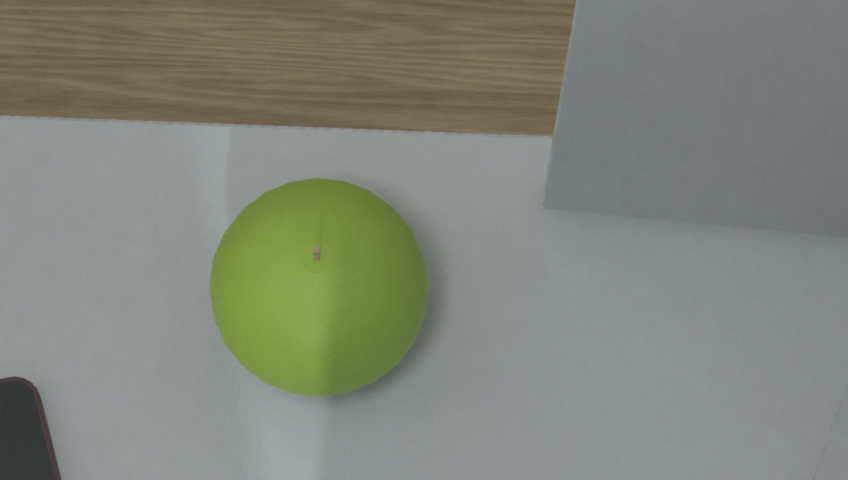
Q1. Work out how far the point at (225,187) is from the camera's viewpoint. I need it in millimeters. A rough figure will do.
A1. 1147 mm

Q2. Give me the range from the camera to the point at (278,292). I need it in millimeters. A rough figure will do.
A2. 1057 mm

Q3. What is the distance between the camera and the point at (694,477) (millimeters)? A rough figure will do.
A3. 1114 mm

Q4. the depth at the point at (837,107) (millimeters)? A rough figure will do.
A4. 1005 mm

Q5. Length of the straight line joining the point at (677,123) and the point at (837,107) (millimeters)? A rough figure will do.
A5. 62 mm

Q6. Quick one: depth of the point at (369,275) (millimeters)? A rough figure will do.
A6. 1060 mm

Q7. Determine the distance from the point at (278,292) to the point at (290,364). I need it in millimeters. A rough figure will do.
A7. 29 mm

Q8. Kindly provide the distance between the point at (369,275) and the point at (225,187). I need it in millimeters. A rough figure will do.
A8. 111 mm

